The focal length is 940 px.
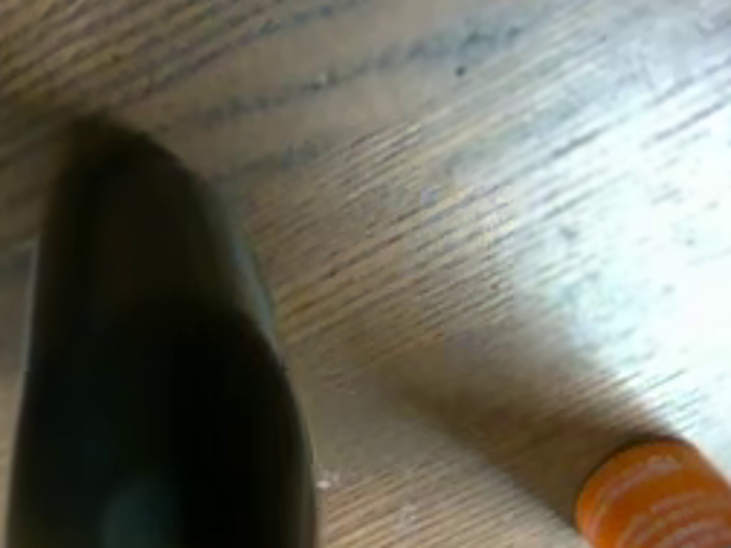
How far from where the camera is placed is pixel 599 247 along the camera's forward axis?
0.578 feet

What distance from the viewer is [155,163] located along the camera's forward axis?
14.5 centimetres

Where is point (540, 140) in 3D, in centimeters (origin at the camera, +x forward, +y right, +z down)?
(16.4, 2.7, -2.1)

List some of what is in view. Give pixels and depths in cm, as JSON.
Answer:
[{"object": "dark bottle", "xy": [149, 398], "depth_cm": 9.6}]

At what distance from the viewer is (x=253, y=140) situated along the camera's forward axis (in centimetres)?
15.0

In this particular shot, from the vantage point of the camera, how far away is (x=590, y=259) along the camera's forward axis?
17.7 cm

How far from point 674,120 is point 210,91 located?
7.5cm

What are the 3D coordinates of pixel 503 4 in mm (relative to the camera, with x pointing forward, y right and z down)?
(152, 19, -40)

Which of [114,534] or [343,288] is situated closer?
[114,534]

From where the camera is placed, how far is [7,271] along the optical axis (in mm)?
148

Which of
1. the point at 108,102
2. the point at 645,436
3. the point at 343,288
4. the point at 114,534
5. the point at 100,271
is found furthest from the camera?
the point at 645,436

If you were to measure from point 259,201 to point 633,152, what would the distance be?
0.202 feet

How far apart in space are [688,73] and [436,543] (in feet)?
0.32

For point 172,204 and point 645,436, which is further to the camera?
point 645,436

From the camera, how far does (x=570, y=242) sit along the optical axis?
174 mm

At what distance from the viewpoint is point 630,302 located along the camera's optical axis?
0.18 m

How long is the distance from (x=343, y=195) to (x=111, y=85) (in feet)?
0.14

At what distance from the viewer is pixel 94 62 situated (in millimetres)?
138
